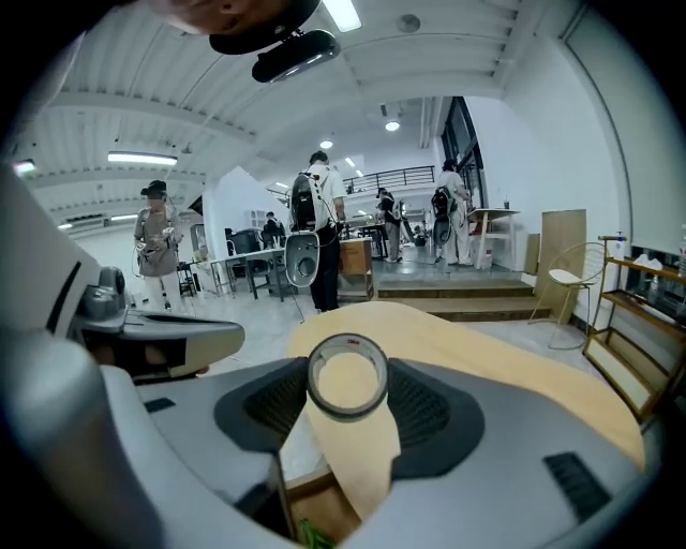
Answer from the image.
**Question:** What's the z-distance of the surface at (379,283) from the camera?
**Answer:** Close to 6.4 feet.

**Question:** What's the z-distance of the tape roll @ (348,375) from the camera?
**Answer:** Close to 1.1 feet.

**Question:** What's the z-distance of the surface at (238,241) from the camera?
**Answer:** Close to 10.1 feet.

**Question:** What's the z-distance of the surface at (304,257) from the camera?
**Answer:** Close to 4.3 feet.

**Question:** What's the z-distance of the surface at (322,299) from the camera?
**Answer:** Close to 5.3 feet.

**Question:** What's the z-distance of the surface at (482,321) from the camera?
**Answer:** Close to 3.7 feet.

